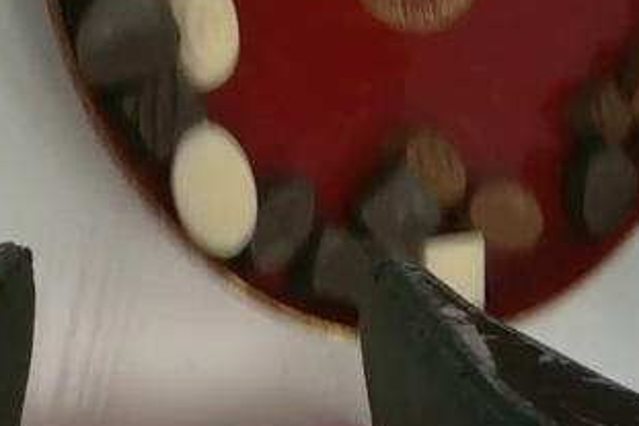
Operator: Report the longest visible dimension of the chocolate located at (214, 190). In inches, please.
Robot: 1.7 inches.
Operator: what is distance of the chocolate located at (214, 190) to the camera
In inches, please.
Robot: 11.2 inches.
